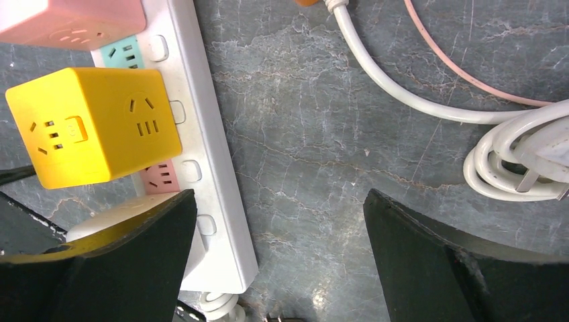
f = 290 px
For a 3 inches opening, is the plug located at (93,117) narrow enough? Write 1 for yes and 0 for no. 1
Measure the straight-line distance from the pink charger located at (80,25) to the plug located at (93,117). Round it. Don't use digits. Two inches
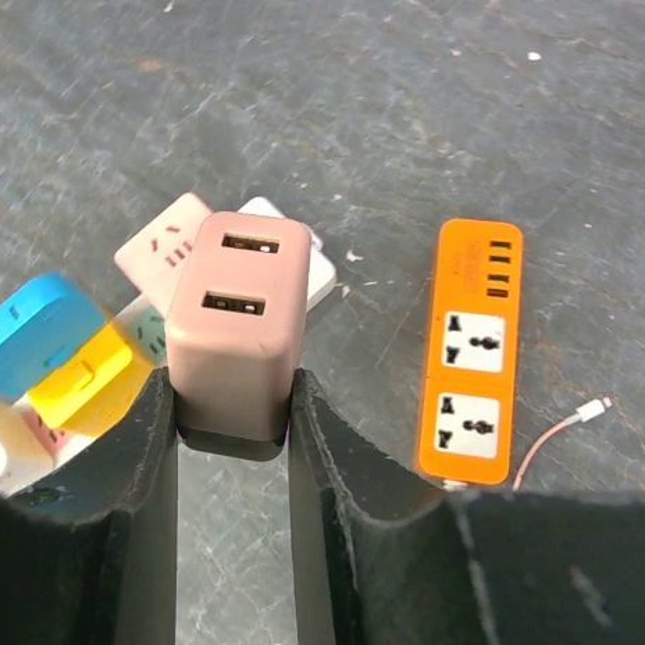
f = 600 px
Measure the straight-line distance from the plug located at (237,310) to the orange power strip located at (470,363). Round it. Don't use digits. Ten inches
